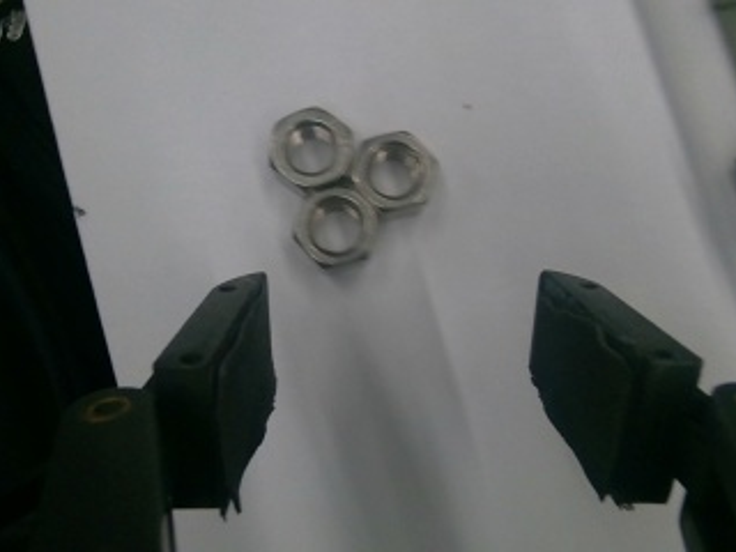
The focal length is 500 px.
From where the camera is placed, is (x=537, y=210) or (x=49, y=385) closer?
(x=537, y=210)

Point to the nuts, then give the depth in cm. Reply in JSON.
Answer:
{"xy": [350, 182], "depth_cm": 13.7}

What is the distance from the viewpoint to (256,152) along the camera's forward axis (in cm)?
14.2

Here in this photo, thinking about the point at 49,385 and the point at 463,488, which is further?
the point at 49,385

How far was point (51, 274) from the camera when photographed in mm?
177

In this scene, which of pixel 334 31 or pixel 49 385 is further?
pixel 49 385

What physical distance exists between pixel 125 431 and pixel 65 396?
13.1cm

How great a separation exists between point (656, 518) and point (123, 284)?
6.29 inches

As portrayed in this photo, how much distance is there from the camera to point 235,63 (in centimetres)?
14.4

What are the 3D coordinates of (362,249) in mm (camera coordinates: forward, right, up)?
(138, -2, 7)

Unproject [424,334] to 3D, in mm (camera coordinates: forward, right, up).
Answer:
(138, 15, -16)

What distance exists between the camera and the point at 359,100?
0.471 feet

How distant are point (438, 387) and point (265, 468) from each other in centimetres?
5.2

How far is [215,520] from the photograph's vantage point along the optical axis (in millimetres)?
133

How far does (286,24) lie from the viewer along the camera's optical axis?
145mm

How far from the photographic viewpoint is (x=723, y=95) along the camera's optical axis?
0.14 meters

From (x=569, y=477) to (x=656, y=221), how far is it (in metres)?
0.07

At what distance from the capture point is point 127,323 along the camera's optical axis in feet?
0.45
